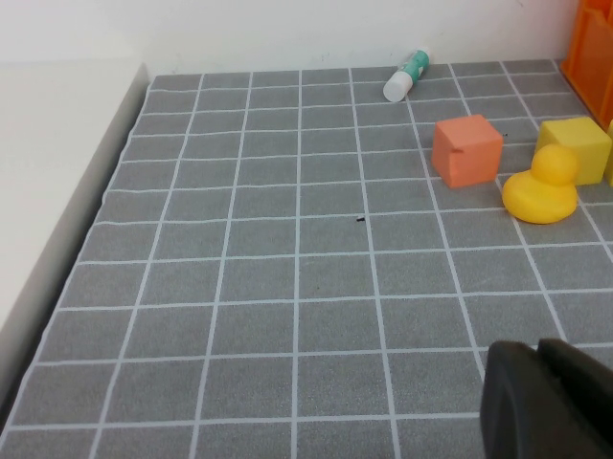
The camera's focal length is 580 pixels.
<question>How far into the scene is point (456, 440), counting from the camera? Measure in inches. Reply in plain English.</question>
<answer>In this image, the depth of point (456, 440) is roughly 10.7 inches.</answer>
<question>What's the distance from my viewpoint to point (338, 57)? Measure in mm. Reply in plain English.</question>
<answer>From the viewpoint of this photo, point (338, 57) is 573 millimetres away.</answer>
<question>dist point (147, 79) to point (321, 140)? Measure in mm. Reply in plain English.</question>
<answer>The 3D distance between point (147, 79) and point (321, 140) comes to 223 millimetres.</answer>
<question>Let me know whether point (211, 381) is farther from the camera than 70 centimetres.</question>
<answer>no</answer>
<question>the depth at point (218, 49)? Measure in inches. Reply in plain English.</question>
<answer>Relative to the camera, point (218, 49) sits at a depth of 22.6 inches.</answer>
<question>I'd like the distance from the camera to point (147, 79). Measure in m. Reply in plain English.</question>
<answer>Point (147, 79) has a depth from the camera of 0.591 metres.</answer>
